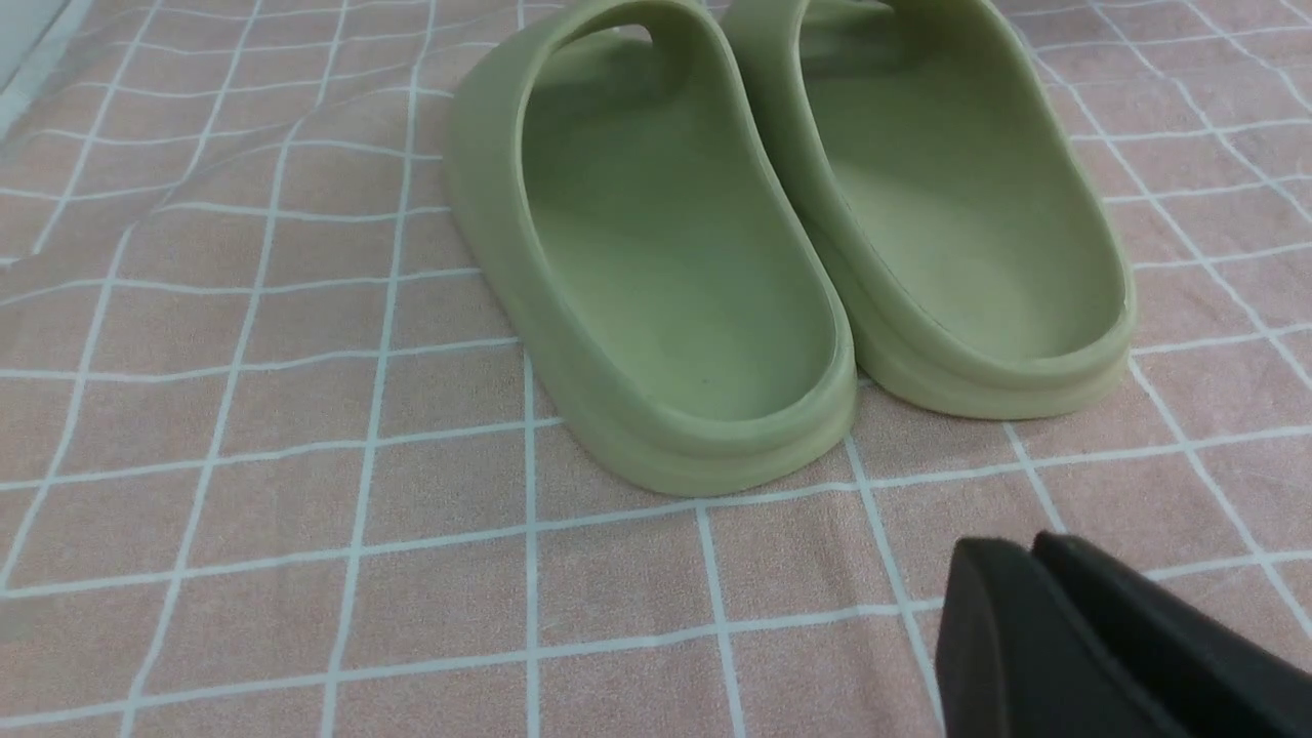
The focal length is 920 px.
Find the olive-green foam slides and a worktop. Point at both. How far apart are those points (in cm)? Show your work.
Olive-green foam slides: pixel (789, 224), depth ≈ 29.5 cm
Worktop: pixel (255, 513), depth ≈ 26.5 cm
Difference across the image ≈ 17.9 cm
Depth difference = 29.5 − 26.5 = 3.0 cm
Total distance = √(difference across the image² + depth difference²) = √(17.9² + 3.0²) = 18.1 cm
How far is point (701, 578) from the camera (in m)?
0.244
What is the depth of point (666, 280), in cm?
31.0
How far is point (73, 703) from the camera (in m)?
0.226
